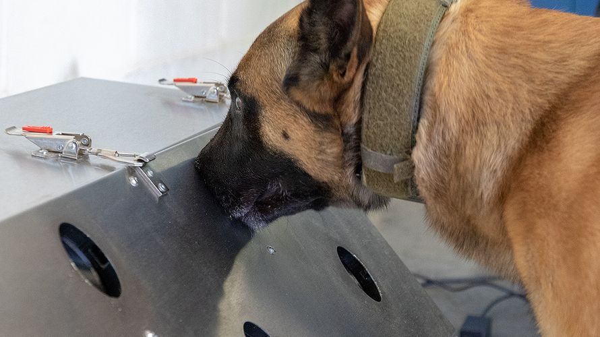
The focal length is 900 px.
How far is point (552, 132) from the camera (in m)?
0.818
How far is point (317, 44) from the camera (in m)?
0.865
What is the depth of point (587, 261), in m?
0.781
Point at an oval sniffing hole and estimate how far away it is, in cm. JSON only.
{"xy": [90, 260], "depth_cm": 80.1}
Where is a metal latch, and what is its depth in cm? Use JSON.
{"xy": [74, 146], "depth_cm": 86.3}
